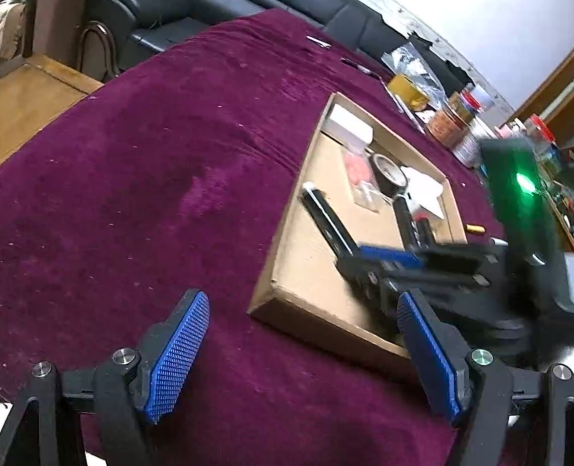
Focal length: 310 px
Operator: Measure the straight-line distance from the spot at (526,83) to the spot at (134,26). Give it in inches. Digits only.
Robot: 89
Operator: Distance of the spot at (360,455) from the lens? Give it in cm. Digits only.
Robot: 14
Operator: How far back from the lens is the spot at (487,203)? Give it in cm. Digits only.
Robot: 57
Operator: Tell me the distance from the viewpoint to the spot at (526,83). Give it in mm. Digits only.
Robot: 1403
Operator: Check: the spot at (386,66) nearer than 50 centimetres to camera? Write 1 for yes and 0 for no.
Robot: 0
